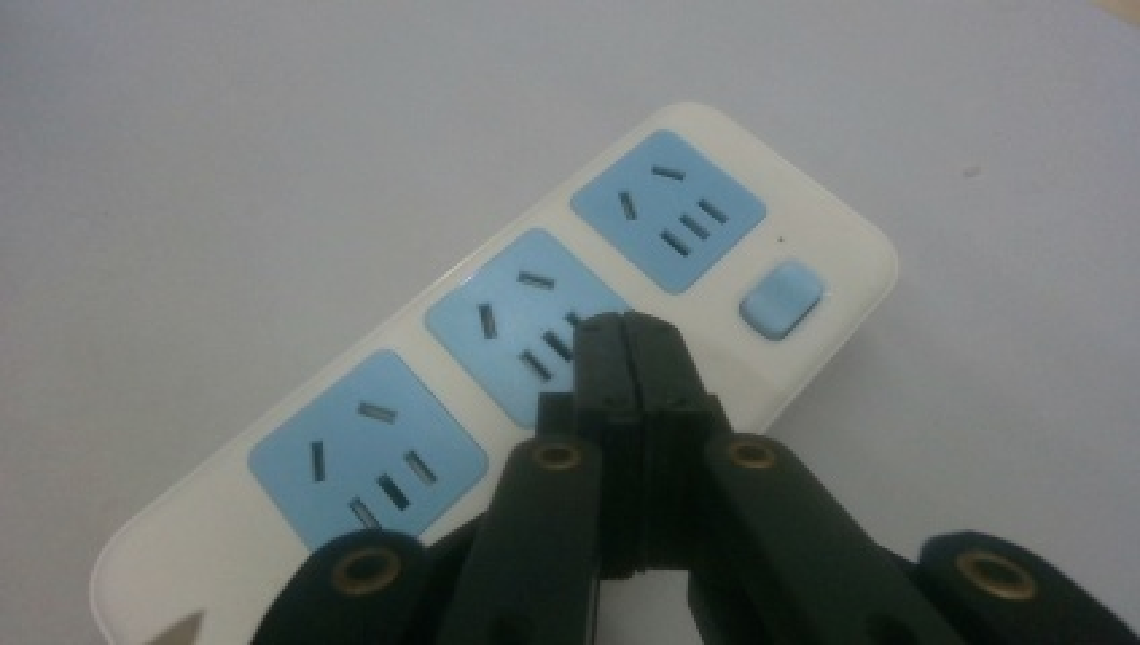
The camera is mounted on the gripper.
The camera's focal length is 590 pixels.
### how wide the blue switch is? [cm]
1.2cm

